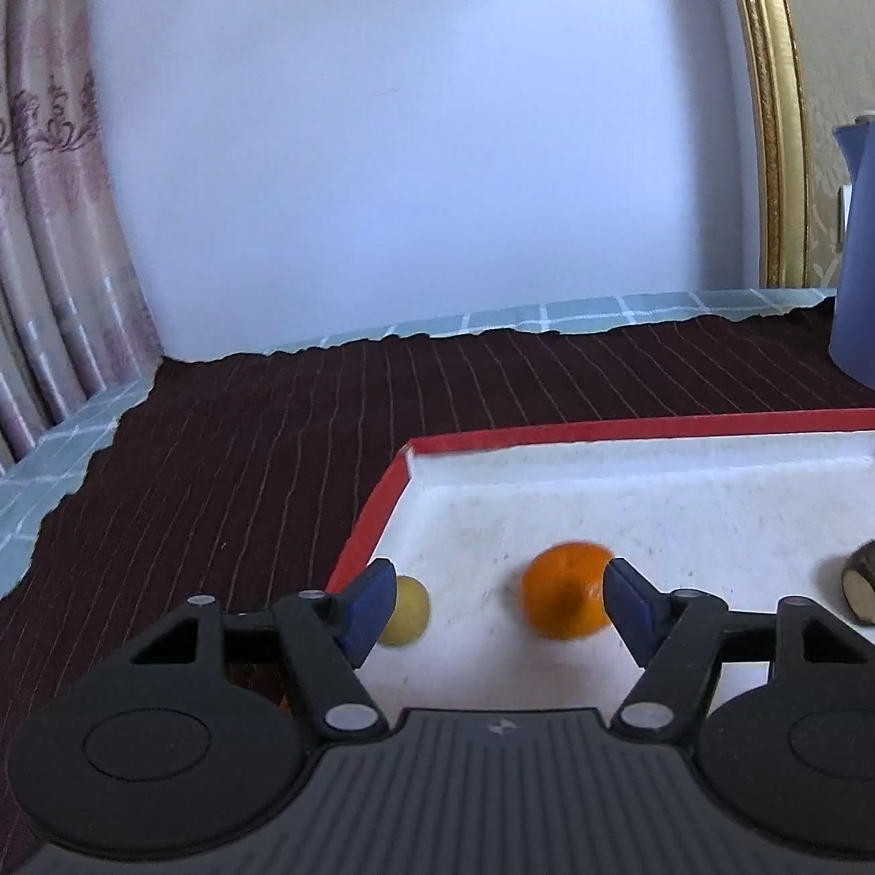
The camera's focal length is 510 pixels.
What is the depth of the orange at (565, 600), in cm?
21.2
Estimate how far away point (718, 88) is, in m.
0.57
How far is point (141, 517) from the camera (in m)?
0.32
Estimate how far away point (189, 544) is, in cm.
28.8
